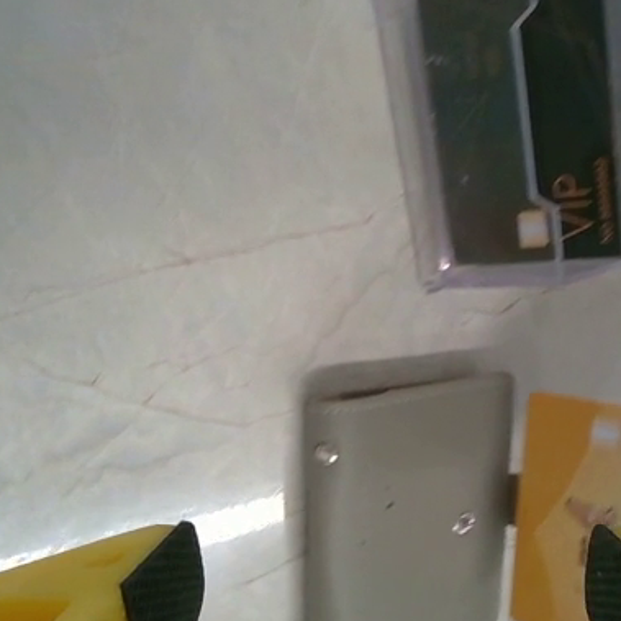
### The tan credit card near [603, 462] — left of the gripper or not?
no

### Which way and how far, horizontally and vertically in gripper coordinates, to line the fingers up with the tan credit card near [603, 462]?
right 6.8cm and down 5.9cm

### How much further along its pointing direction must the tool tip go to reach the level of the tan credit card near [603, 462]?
9.5cm

